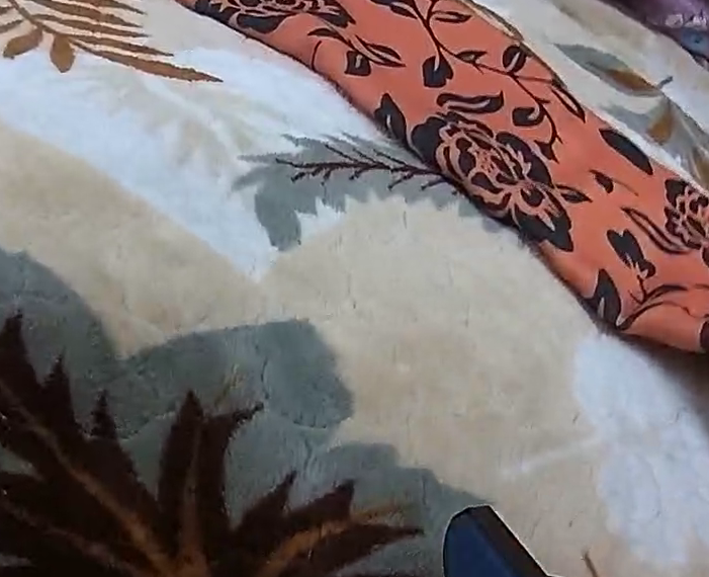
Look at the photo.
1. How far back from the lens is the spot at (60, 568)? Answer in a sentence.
The range from the camera to the spot at (60, 568) is 9.0 centimetres.
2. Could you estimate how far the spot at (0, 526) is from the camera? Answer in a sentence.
Along the camera's viewing axis, the spot at (0, 526) is 9.0 centimetres out.
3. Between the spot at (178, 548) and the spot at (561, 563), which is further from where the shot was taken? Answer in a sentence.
Given the spot at (561, 563) and the spot at (178, 548), the farther one from the lens is the spot at (561, 563).
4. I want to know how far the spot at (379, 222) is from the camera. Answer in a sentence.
Looking through the camera, the spot at (379, 222) is about 18.9 centimetres away.
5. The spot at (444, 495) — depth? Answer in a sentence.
The depth of the spot at (444, 495) is 13.5 centimetres.
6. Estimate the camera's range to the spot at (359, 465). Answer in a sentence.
The distance between the lens and the spot at (359, 465) is 13.1 centimetres.
